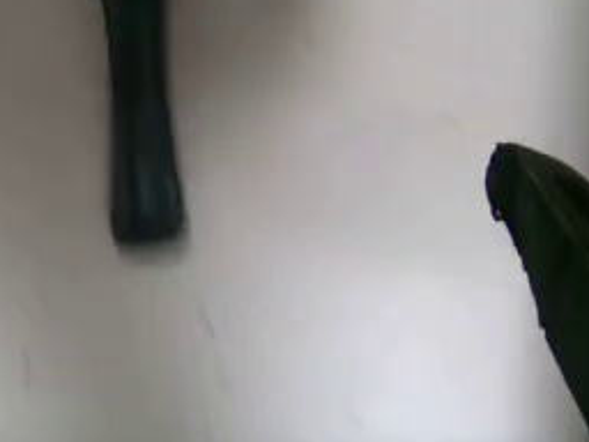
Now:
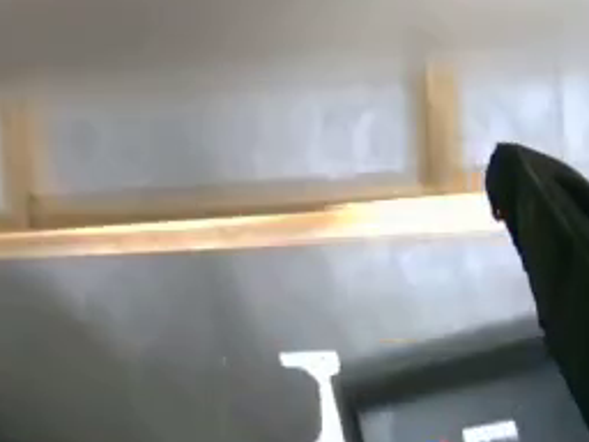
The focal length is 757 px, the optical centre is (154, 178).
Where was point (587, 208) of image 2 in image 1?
on the gripper
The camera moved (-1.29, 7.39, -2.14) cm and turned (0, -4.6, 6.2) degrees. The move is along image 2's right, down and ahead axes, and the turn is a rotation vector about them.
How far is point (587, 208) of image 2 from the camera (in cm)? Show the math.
Match in image 1: it moves with the camera, so can't triangulate
Estimated depth ≈ 10.0 cm
